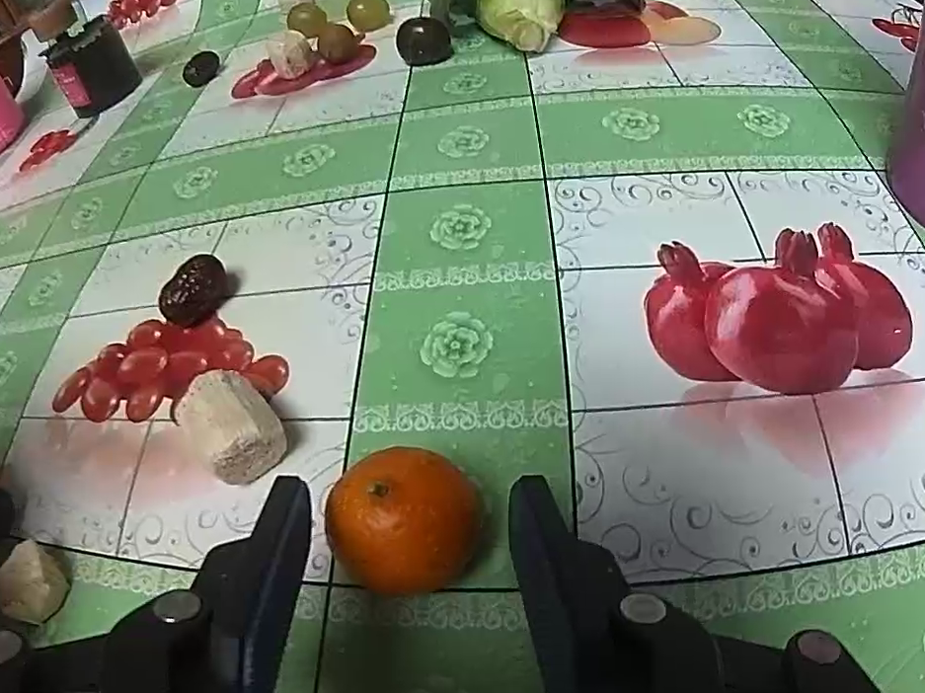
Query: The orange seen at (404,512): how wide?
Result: About 0.032 metres.
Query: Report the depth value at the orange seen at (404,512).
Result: About 0.118 metres.
